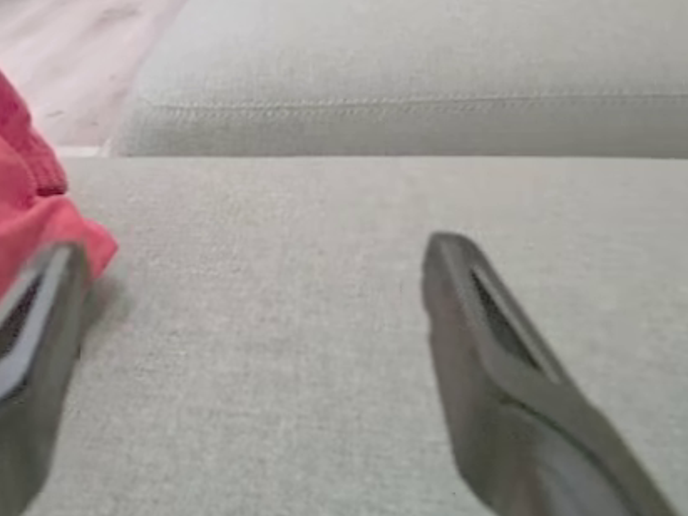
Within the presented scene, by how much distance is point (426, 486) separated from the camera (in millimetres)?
229

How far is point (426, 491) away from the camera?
228mm

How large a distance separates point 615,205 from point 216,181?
18.3 cm

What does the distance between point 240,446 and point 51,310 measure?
0.511 feet

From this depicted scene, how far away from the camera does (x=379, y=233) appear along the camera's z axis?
34.5cm

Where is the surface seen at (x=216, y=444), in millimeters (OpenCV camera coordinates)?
(-37, 54, 241)

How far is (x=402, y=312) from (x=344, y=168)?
0.14 meters

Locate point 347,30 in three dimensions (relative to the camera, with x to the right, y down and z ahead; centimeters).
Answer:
(0.2, -18.4, 65.9)

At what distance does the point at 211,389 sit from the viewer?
259 mm

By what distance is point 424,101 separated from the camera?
60.0 centimetres

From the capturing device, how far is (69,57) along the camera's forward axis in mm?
1779

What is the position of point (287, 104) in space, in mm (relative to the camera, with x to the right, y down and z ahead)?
(-43, -114, 605)

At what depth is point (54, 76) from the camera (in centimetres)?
168.3

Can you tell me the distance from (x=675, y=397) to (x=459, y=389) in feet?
0.63

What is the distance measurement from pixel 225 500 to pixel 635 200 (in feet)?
0.77

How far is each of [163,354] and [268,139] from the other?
34.9 cm

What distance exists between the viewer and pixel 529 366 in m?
0.09

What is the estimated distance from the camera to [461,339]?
92 mm
